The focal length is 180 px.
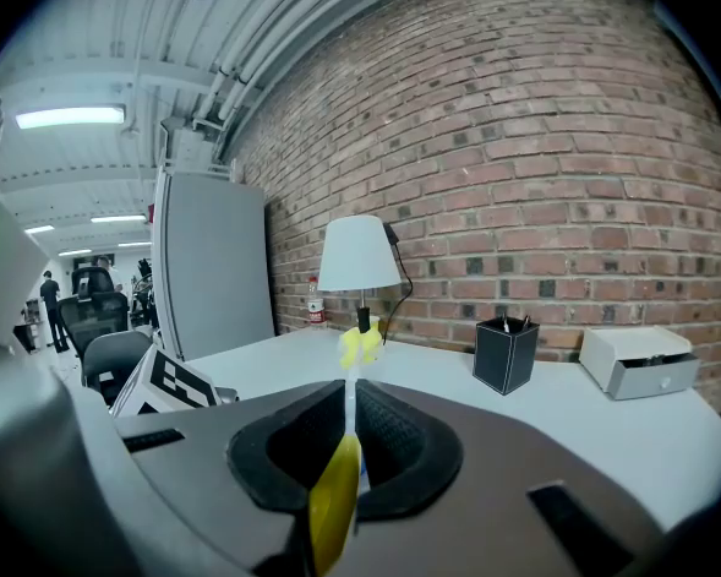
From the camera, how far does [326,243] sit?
17.58 inches

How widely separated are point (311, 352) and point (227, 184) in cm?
90.7

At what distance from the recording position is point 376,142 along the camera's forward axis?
21.29 inches

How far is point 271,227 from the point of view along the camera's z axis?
1000 millimetres

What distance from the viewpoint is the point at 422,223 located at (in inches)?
19.59

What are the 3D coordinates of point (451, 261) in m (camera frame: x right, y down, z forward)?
(0.241, -0.071, 0.467)

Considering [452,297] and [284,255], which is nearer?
[452,297]

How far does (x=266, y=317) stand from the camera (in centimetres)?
92.8

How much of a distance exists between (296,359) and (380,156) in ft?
2.268

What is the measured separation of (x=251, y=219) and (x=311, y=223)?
37.3 centimetres

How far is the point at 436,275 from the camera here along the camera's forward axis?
0.494 m

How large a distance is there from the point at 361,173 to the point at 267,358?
68.4 centimetres

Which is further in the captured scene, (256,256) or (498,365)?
(256,256)

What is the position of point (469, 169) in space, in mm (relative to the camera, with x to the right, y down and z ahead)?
(287, -308, 399)

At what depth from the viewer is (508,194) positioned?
0.355 metres

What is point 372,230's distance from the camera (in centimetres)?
41.3

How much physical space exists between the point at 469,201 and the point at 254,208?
980 millimetres

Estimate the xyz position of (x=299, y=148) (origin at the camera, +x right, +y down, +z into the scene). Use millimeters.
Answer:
(-303, -711, 781)

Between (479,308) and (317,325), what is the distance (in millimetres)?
585

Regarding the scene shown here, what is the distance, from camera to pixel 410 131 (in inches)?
18.42

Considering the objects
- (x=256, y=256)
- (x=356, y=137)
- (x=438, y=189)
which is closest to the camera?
(x=438, y=189)

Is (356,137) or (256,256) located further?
(256,256)

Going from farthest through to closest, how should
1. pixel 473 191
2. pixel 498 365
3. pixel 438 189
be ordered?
pixel 438 189 > pixel 473 191 > pixel 498 365
